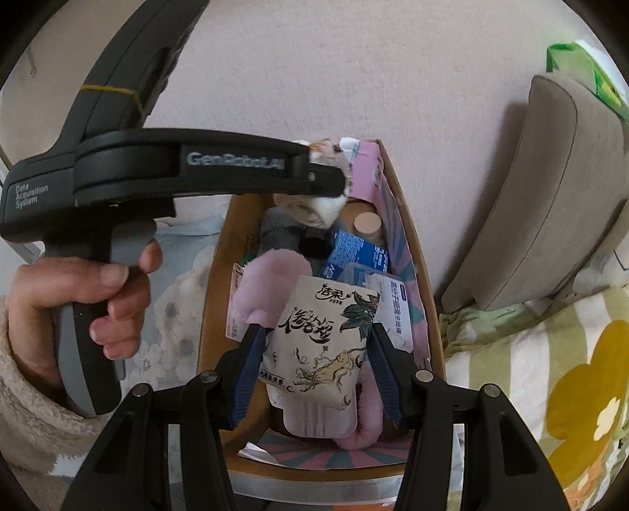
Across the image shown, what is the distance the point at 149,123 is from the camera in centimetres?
19.8

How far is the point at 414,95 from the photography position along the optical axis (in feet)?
0.601

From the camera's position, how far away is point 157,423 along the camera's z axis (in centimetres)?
5.1

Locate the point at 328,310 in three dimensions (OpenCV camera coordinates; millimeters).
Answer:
(7, 22, 114)

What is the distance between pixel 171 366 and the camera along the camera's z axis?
250 mm

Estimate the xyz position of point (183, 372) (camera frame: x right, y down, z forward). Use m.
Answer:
(-0.160, 0.134, 0.245)

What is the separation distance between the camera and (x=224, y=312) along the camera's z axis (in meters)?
0.184

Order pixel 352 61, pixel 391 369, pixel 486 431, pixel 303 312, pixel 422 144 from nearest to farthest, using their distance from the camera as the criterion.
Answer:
pixel 486 431 → pixel 391 369 → pixel 303 312 → pixel 352 61 → pixel 422 144

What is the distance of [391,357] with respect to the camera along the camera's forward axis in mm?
84

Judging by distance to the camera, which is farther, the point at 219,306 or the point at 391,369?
the point at 219,306

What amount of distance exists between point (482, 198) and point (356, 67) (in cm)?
25.7

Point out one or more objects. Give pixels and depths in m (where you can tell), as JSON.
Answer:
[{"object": "open cardboard box", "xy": [415, 251], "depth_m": 0.168}, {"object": "blue-and-white packet", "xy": [356, 252], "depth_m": 0.222}, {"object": "floral bedsheet", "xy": [550, 374]}, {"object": "beige tissue pack", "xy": [320, 342], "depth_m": 0.104}, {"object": "pink carton", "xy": [370, 165], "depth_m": 0.241}]

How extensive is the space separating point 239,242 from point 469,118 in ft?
0.933

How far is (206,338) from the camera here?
162mm

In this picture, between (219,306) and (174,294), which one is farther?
(174,294)

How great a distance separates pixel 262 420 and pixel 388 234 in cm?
21.3

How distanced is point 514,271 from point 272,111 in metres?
0.371

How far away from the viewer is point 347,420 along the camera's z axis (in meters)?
0.143
